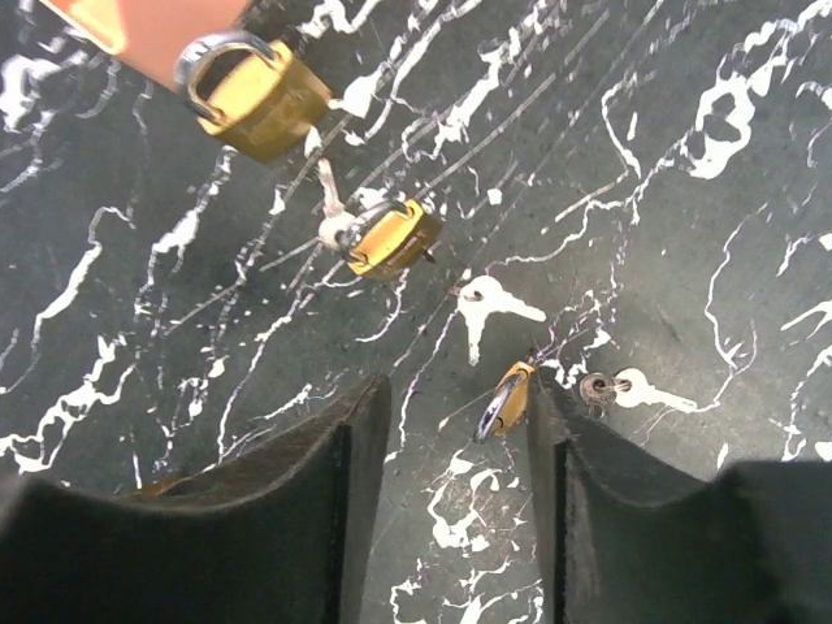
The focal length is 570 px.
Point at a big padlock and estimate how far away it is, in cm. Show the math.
Pixel: (260, 111)
Edge pixels: (205, 130), (289, 49)
Span in pixels = √((289 − 205)² + (130 − 49)²) = 117 px
True span ≈ 4.7 cm
Depth = focal length × true span ÷ span in pixels = 570 × 4.7 ÷ 117 = 22.9 cm
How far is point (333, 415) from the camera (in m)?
0.112
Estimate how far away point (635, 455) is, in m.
0.089
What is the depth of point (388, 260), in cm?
22.6
